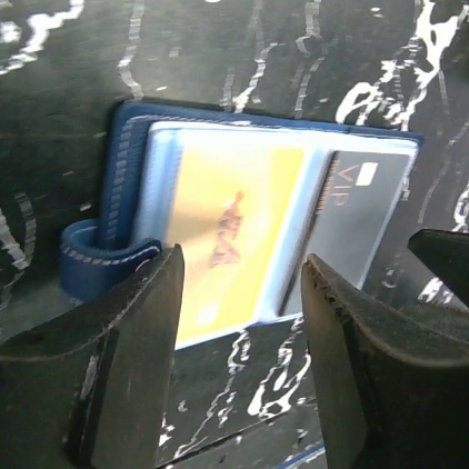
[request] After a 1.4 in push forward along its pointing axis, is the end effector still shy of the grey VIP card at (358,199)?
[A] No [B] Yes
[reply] B
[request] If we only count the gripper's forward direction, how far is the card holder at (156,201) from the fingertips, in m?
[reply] 0.010 m.
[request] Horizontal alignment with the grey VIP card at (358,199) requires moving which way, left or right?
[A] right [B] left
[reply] A
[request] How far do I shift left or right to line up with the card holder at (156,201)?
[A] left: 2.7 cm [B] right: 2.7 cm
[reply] A
